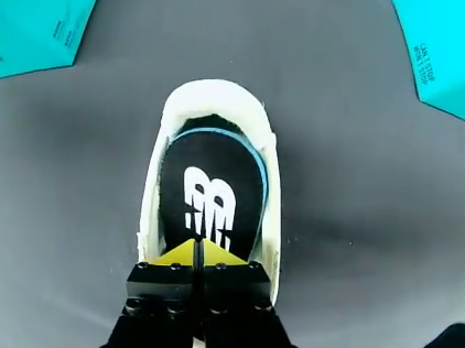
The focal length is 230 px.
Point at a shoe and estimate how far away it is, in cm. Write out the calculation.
Position in the image: (213, 181)
Edges: (147, 178), (279, 195)
Span in pixels = √((279 − 147)² + (195 − 178)²) = 133 px
Actual span ≈ 7.0 cm
Depth = focal length × actual span / span in pixels = 230 × 7.0 / 133 = 12.1 cm
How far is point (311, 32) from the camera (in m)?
0.198
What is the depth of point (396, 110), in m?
0.183
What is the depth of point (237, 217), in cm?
11.3
